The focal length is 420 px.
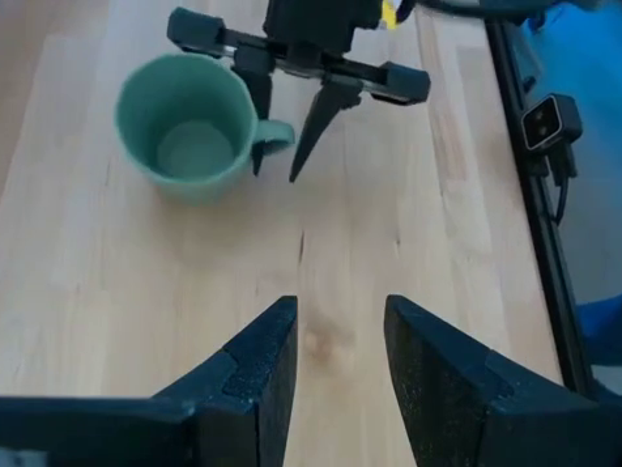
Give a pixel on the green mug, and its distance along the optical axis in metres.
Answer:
[188,126], 0.362 metres

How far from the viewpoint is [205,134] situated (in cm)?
36.5

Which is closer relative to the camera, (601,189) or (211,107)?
(211,107)

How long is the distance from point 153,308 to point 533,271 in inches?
13.51

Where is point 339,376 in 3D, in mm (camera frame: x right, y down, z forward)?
(22, 111, 328)

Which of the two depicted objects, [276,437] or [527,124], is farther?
[527,124]

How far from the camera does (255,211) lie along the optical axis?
362 millimetres

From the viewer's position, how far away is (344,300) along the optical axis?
0.35m

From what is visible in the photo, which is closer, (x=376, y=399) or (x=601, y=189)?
(x=376, y=399)

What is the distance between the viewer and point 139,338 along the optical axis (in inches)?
12.02

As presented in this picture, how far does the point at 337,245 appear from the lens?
1.207 ft

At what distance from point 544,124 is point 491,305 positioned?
0.638 ft

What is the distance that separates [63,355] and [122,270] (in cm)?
7.1

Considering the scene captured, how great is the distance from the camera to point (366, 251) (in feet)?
1.22

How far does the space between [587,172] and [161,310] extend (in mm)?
1793

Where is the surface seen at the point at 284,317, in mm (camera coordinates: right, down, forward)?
(-6, 18, 89)

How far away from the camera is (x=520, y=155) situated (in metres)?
0.45

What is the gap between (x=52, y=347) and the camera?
0.951ft
